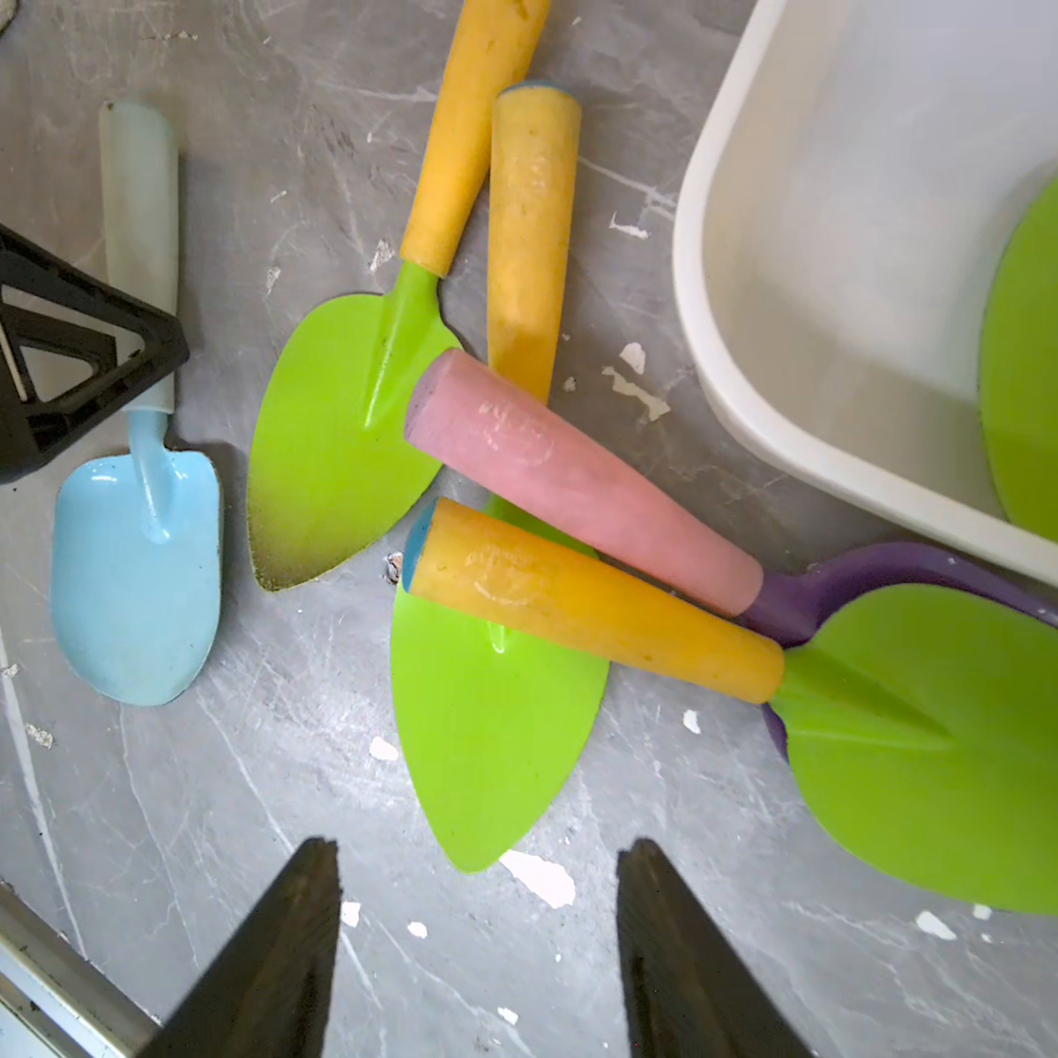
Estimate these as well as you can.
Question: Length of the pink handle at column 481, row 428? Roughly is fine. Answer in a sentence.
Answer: The longest measurement of the pink handle at column 481, row 428 is around 4 inches.

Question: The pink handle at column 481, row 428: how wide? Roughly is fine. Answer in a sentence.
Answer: The pink handle at column 481, row 428 measures 1 inch across.

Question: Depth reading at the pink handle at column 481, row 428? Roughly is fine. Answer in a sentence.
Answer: The distance from the camera to the pink handle at column 481, row 428 is 6 inches.

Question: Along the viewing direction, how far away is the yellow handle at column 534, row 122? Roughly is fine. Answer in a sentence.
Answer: The distance from the camera to the yellow handle at column 534, row 122 is 6 inches.

